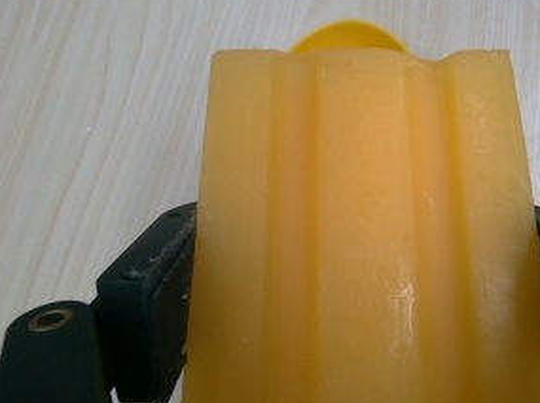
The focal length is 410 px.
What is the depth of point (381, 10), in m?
0.24
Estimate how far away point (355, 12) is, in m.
0.24
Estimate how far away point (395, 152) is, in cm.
8.3
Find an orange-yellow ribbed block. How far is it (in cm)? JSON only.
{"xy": [368, 324], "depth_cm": 7.5}
